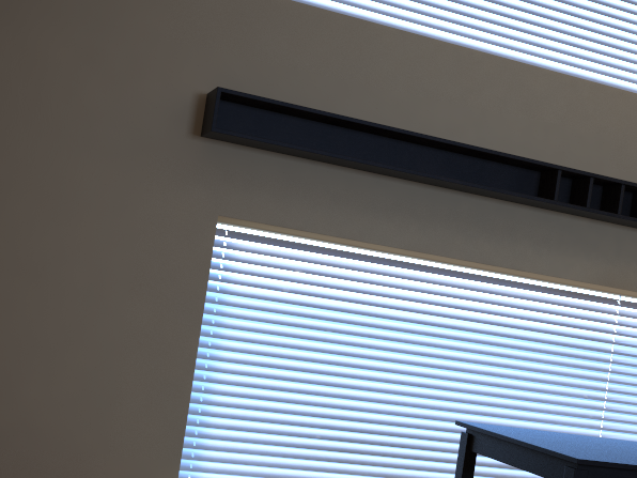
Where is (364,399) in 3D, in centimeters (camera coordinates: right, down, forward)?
(26, 91, 534)

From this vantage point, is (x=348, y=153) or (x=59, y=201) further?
(x=348, y=153)

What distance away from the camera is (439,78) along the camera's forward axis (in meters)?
5.17

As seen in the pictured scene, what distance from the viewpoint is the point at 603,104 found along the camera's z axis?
5.54 meters

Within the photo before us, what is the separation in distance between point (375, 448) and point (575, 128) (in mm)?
2147

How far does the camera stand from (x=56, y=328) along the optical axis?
4.41 m

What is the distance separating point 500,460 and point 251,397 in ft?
5.32

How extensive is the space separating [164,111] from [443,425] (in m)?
2.44

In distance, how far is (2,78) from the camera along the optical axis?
4.36 metres

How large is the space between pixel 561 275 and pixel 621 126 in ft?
3.11

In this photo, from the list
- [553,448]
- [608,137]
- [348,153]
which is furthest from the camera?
[608,137]

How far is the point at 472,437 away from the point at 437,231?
1341 mm

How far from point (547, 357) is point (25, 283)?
3.16 m

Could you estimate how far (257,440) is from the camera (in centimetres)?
511

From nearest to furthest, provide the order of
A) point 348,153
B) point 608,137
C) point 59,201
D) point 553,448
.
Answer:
1. point 553,448
2. point 59,201
3. point 348,153
4. point 608,137

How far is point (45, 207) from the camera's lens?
14.5ft

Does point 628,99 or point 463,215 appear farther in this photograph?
point 628,99

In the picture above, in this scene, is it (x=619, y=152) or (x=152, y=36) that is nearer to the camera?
(x=152, y=36)

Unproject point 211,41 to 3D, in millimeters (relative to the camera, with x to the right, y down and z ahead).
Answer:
(-530, -971, 4716)

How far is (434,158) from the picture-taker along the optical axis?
5.11 metres

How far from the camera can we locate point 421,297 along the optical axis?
5.50 metres

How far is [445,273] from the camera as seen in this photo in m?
5.54

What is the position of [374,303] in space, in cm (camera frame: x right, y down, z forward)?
(32, 37, 538)
